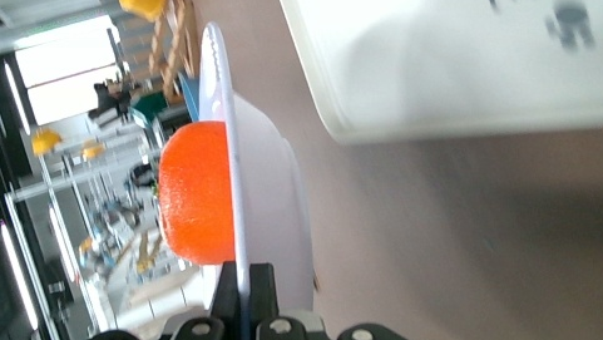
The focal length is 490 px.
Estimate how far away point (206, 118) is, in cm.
28.5
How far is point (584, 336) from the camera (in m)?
0.238
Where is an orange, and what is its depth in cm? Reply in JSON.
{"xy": [194, 163], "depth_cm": 19.7}
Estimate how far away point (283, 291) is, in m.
0.163
